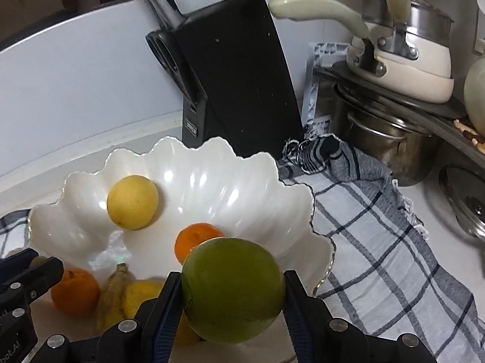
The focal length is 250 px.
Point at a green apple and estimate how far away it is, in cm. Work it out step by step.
Pixel: (231, 281)
Edge pixels: (182, 290), (285, 290)
Apparent span = 285 - 182 = 103 px
Physical span ~ 4.1 cm
Distance from the camera = focal length * physical span / apparent span = 250 * 4.1 / 103 = 10.0 cm
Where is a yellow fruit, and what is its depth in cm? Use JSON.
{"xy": [133, 197], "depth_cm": 24.1}
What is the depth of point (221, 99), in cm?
25.7
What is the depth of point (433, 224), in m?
0.270
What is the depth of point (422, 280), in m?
0.201
